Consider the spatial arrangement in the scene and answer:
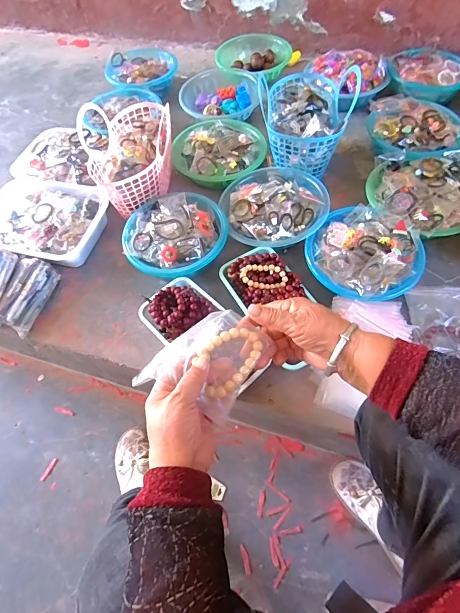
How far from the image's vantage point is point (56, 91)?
1.245 meters

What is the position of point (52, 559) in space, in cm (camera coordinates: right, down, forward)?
(-35.4, 50.6, 73.1)

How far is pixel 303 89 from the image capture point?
915 mm

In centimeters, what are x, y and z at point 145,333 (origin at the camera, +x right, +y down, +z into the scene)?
(-17.2, 5.5, 74.8)

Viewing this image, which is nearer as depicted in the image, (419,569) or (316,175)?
(419,569)

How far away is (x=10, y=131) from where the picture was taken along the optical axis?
1.134 metres

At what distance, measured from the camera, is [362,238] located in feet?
2.386

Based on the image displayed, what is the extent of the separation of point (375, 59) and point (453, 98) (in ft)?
0.809

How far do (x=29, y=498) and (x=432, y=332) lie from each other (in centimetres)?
89.5

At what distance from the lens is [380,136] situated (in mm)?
895

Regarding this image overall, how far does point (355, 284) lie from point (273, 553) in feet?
1.782

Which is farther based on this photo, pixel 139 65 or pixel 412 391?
pixel 139 65

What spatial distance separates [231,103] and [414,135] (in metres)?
0.521

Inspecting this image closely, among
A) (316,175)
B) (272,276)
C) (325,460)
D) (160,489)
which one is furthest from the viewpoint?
(316,175)

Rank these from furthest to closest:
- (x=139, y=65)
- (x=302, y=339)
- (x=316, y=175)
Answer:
(x=139, y=65) > (x=316, y=175) > (x=302, y=339)

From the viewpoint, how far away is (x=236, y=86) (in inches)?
44.22

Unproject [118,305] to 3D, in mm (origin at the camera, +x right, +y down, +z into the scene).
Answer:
(-241, -3, 789)

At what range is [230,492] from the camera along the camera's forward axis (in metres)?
0.768

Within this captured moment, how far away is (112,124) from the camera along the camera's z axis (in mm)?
878

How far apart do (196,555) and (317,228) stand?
63.4 cm

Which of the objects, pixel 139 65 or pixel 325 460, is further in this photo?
pixel 139 65

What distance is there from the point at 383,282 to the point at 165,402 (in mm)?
500

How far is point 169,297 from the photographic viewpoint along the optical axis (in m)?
0.718
